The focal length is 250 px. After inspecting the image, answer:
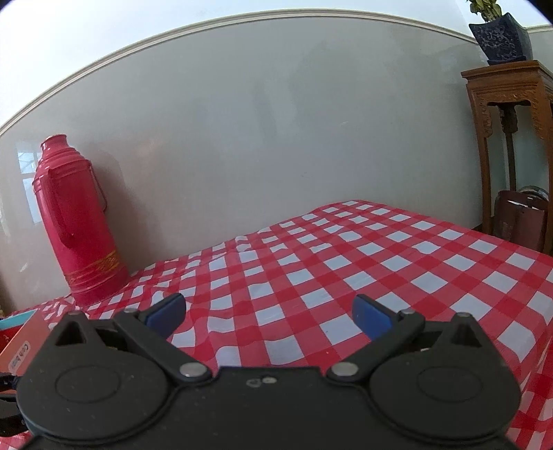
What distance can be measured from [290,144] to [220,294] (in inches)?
15.34

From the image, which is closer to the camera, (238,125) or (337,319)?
(337,319)

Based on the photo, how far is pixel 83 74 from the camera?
0.430 m

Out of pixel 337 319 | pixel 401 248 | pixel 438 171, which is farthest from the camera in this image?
pixel 438 171

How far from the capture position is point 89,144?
0.480 metres

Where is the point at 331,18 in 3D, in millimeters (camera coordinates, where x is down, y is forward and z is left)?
(-601, 513, -172)

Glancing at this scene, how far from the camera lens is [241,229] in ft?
1.969

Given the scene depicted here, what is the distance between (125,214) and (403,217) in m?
0.594

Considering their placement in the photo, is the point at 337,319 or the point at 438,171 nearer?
the point at 337,319

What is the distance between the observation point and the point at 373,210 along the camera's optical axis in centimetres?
50.4

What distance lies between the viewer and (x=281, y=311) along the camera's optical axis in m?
0.275

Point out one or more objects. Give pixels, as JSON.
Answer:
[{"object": "potted plant", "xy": [500, 35]}, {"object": "wooden stand", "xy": [508, 132]}]

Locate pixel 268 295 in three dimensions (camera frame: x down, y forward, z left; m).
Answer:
(0.075, 0.316, 0.001)

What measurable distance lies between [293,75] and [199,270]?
492 millimetres

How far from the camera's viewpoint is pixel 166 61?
1.554 ft

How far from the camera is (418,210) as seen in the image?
68.7cm

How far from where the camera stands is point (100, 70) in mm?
440

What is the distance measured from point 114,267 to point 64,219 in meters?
0.147
